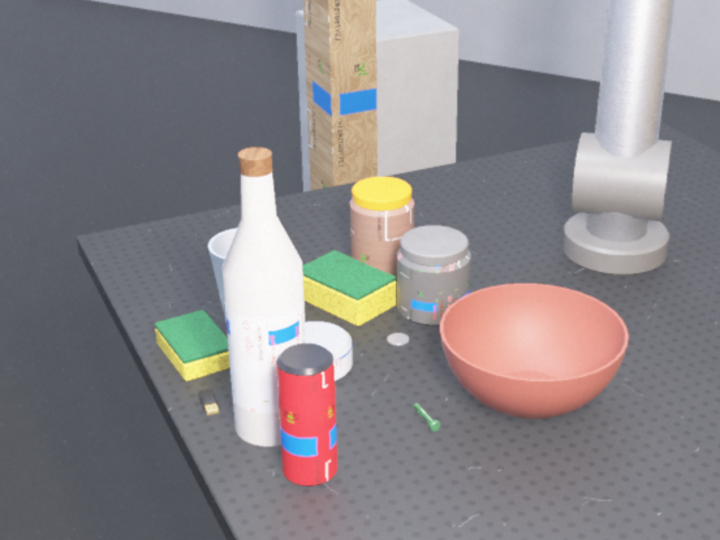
Judging by depth only, is the point at x=166, y=361 nearer to the viewer than the point at x=274, y=214? Reply YES or NO.
NO
i need the depth for the jar at x=380, y=220
A rough figure will do. Write numbers in words.
one hundred forty-one centimetres
Is the sponge at x=348, y=288 or the point at x=370, y=122 the nearer one?
the sponge at x=348, y=288
Tell me the distance from the viewpoint to the point at x=352, y=389. A rough figure will do. Write numbers in words.
one hundred twenty-five centimetres
Is distance camera to the bowl at x=533, y=348 smaller than 200 centimetres? Reply YES or NO.
YES
What depth would a depth sensor at the camera report for the point at x=460, y=322? A rough figure will do. Write numbers in words.
one hundred twenty-six centimetres
